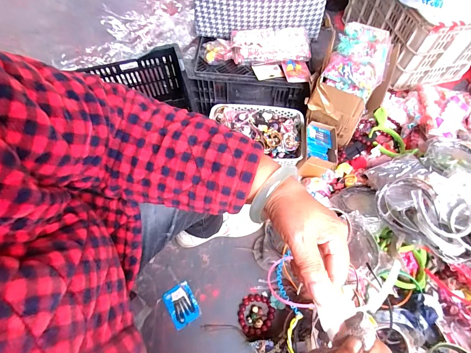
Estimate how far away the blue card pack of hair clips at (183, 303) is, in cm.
68.9
